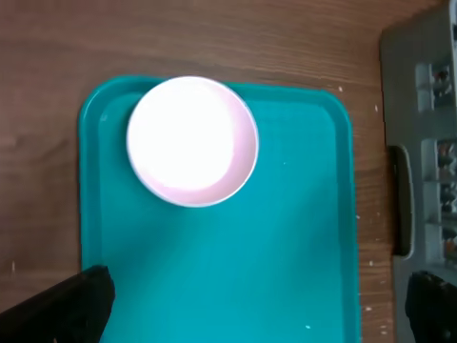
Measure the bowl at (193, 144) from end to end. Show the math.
True size ≈ 12.1 cm
Opposite edges: (127, 141), (258, 141)
Size in the image = 258 - 127 = 131 px
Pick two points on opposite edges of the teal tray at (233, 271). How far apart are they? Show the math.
True size ≈ 30.3 cm
Opposite edges: (80, 209), (354, 209)
Size in the image = 354 - 80 = 274 px
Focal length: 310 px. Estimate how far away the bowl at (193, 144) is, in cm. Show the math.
Depth = focal length × true size / size in the image = 310 × 12.1 / 131 = 28.6 cm
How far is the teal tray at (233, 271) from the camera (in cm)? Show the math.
Depth = focal length × true size / size in the image = 310 × 30.3 / 274 = 34.3 cm
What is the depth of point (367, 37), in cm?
42.8
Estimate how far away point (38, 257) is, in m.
0.276
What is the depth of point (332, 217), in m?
0.393
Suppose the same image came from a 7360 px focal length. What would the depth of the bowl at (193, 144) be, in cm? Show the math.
Depth = focal length × true size / size in the image = 7360 × 12.1 / 131 = 679.8 cm
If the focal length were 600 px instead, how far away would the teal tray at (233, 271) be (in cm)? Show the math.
Depth = focal length × true size / size in the image = 600 × 30.3 / 274 = 66.4 cm
